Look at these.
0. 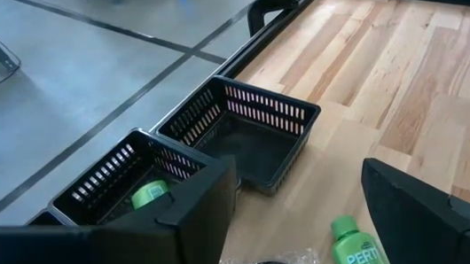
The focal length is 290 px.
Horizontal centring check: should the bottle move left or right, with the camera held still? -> left
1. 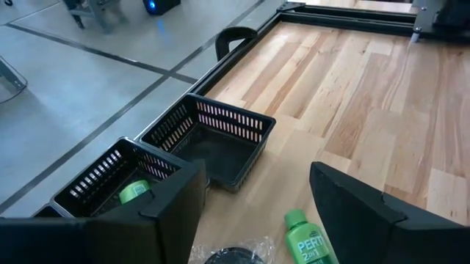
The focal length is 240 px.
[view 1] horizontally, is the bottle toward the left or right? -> right
